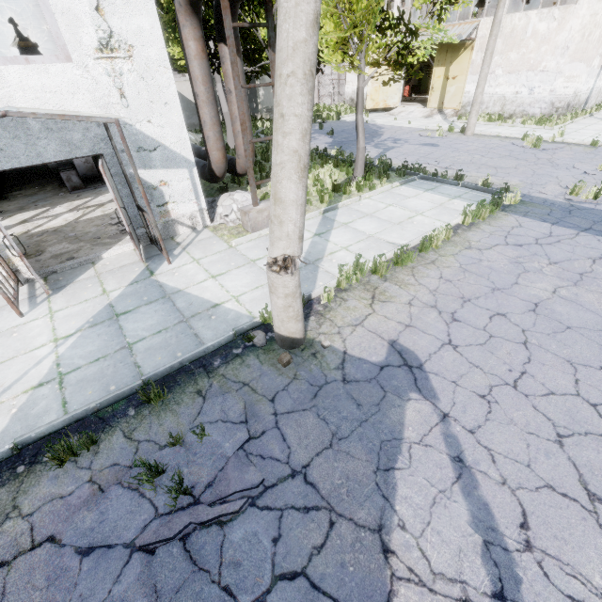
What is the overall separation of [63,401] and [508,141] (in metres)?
20.1

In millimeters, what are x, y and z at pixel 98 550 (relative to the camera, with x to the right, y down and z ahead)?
(-1941, 2392, 2883)

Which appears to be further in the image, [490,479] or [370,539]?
[490,479]

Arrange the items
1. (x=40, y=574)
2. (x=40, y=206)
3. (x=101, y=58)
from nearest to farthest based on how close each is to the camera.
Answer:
1. (x=40, y=574)
2. (x=101, y=58)
3. (x=40, y=206)

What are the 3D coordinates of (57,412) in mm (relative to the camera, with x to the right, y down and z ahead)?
(-3335, 1529, 4129)

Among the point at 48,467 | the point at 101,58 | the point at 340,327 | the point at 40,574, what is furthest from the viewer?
the point at 101,58

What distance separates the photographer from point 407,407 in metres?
3.88

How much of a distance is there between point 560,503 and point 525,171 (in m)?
12.2

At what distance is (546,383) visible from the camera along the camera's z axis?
405 centimetres

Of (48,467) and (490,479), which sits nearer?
(490,479)

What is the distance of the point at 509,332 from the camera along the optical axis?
15.8 ft

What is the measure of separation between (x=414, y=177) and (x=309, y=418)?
10229 mm

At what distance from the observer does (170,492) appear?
3191mm

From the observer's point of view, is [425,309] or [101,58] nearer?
[425,309]

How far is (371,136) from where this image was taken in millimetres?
18281

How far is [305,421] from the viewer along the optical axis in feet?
12.5

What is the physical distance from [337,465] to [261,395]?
135 centimetres

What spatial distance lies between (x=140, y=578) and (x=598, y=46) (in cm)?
2888

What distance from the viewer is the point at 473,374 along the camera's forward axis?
166 inches

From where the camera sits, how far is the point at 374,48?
916cm

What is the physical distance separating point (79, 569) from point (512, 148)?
19.1 metres

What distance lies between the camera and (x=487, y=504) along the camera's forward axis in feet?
9.84

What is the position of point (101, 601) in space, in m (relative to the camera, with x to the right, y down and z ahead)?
(-1.73, 2.60, 2.60)
